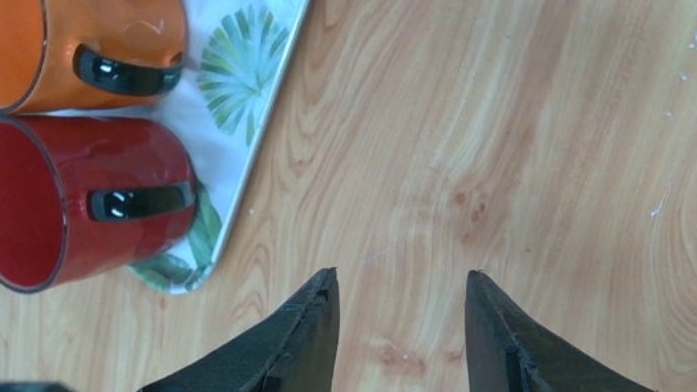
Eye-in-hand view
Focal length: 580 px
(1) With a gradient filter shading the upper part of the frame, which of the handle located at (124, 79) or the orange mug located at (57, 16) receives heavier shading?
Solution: the orange mug
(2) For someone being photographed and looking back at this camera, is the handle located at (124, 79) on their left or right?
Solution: right
